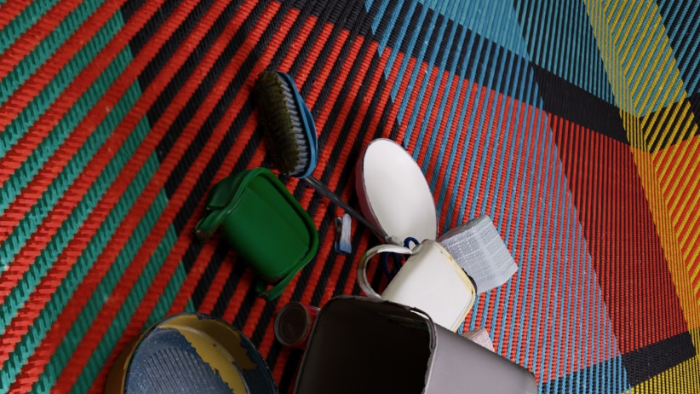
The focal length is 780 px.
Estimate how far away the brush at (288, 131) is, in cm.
101.5
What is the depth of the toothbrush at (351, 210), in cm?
106.9
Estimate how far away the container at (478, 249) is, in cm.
131.2
